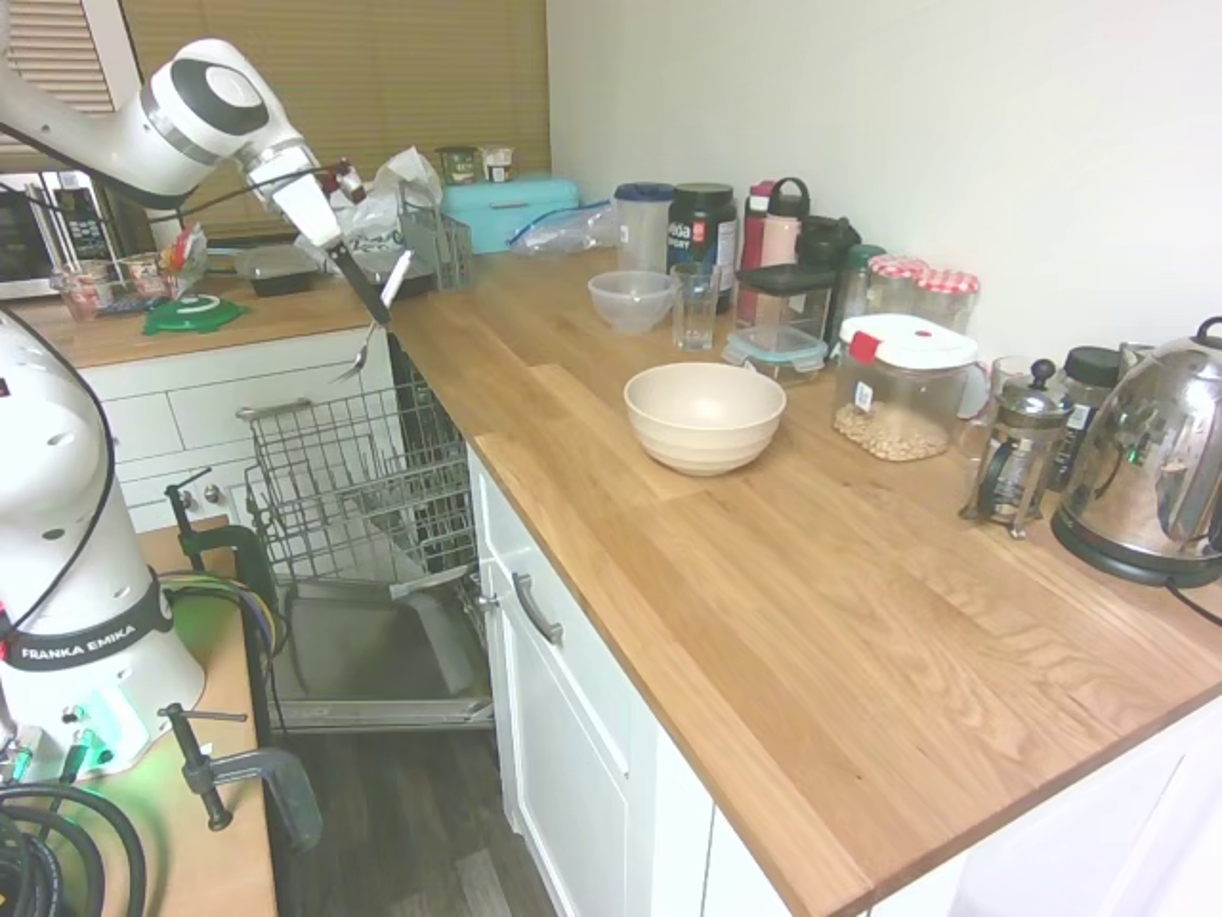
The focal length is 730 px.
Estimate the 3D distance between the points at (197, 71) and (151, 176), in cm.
12.1
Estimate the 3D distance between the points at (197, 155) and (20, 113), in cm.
14.7
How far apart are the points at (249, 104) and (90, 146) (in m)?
0.158
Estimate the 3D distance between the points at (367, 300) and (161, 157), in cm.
25.2
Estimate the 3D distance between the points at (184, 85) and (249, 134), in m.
0.073
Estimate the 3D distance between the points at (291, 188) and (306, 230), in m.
0.048
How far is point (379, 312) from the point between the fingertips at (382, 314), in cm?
1.0
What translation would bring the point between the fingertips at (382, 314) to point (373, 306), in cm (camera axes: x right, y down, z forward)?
-0.8, -0.7, -1.4
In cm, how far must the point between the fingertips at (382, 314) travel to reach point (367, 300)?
2.6
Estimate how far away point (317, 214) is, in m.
0.807
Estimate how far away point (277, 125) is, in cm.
84.4
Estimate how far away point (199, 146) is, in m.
0.762
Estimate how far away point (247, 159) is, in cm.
83.9
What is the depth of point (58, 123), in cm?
70.3
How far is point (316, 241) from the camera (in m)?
0.814
